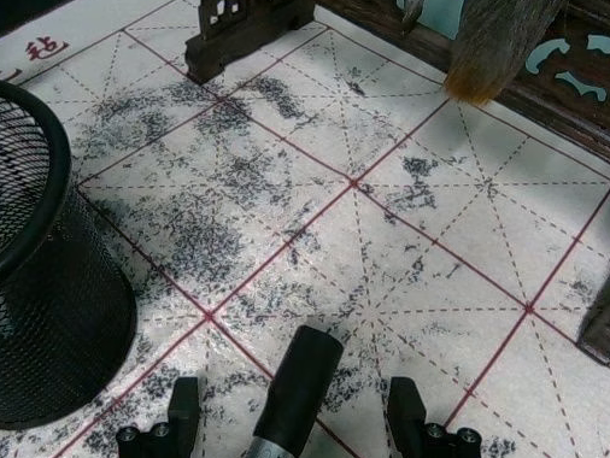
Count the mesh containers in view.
One
Where along the depth axis is the marker at pixel 292,412, counting from the camera? A rough figure will do.
about 17 centimetres
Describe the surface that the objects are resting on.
An ink-stained white mat with a red grid and dashed lines
Tell me how far it is between the spot at pixel 41,311 and the spot at pixel 544,424. A rough figure will do.
about 18 centimetres
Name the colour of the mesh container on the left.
The mesh container is black.
